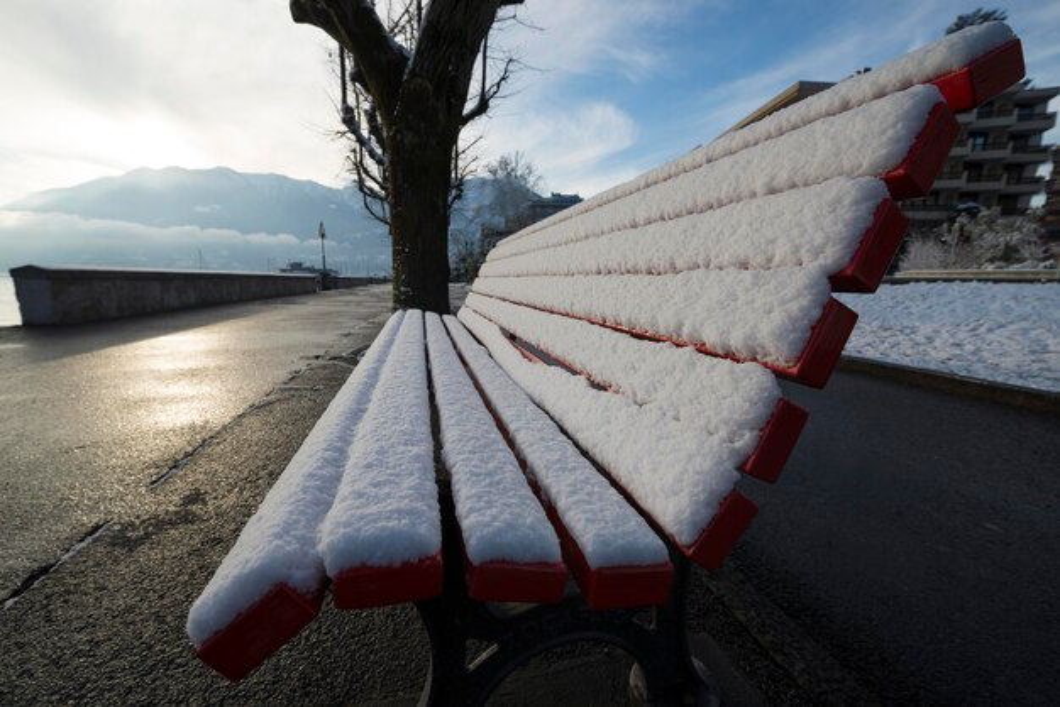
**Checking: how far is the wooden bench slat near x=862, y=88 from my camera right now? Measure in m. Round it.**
~1.06 meters.

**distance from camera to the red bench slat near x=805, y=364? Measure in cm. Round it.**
~96 centimeters.

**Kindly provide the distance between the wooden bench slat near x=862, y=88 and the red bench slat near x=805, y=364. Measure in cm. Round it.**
~54 centimeters.

